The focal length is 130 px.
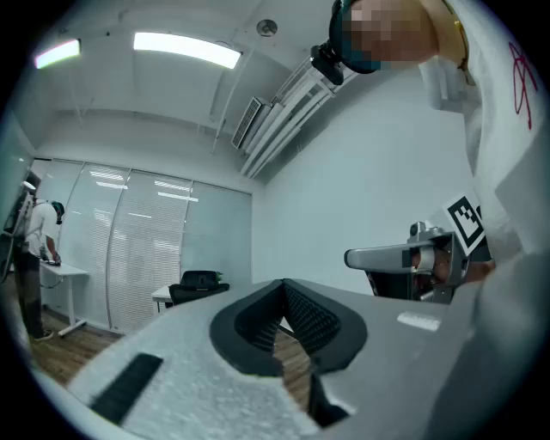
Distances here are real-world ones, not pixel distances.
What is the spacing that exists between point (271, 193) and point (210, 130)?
201.1 cm

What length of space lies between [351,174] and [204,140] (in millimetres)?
2890

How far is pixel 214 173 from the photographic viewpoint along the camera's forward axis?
90.85 inches

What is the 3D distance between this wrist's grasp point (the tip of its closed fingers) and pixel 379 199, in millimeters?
1275

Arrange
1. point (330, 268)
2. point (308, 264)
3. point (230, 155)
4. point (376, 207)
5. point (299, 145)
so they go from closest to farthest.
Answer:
point (376, 207) → point (330, 268) → point (308, 264) → point (299, 145) → point (230, 155)

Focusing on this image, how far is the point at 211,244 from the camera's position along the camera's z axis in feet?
6.408

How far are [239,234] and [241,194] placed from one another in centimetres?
80.0

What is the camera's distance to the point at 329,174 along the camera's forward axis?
1485 millimetres

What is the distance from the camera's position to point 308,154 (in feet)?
6.051

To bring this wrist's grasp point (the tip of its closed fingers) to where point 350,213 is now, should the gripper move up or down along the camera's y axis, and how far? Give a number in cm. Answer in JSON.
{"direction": "up", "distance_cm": 9.7}

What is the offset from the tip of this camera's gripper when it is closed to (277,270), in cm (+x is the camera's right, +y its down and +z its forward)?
(-3.9, 78.2, 186.5)

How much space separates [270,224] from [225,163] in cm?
159.9

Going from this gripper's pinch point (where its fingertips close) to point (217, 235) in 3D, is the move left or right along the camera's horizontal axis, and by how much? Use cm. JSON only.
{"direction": "left", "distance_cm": 103.7}

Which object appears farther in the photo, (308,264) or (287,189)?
(287,189)

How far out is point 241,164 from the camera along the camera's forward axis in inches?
107.10

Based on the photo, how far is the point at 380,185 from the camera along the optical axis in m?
0.994

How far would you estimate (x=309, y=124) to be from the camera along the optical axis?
191.6cm

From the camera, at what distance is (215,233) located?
2.035 m

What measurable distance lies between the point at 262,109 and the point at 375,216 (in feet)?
6.348

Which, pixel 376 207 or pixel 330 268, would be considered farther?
pixel 330 268

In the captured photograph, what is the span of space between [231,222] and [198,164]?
4.289 feet

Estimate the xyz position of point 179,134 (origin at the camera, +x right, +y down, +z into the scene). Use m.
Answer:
(-2.089, -1.749, 2.030)

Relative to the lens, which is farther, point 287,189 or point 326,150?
point 287,189

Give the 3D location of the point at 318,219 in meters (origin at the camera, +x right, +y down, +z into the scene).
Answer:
(0.473, 0.020, 1.520)

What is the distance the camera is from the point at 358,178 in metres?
1.180

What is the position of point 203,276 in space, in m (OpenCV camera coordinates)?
(-0.680, 0.525, 1.008)

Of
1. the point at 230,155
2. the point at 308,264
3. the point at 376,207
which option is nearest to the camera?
the point at 376,207
